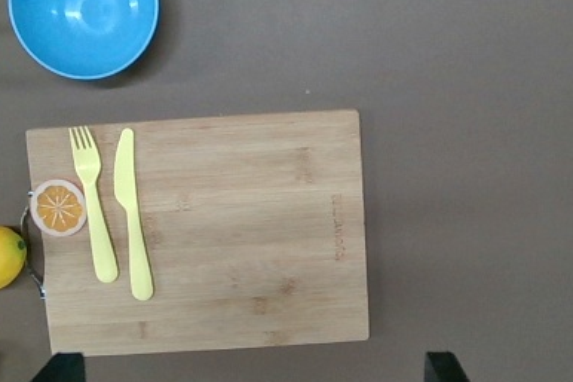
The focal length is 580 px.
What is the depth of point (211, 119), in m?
0.56
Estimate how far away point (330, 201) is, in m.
0.57
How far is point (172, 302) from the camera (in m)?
0.58
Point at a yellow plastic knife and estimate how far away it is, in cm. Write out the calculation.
Location: (125, 167)
Endpoints: (120, 135), (141, 298)
Size in the image = √((141 − 120)² + (298 − 135)²) = 164 px
True size ≈ 16.6 cm
Depth = focal length × true size ÷ size in the image = 580 × 16.6 ÷ 164 = 58.7 cm
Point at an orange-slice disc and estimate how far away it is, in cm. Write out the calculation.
Location: (58, 207)
Endpoints: (30, 208), (85, 208)
Size in the image = 85 − 30 = 55 px
True size ≈ 5.5 cm
Depth = focal length × true size ÷ size in the image = 580 × 5.5 ÷ 55 = 58.0 cm
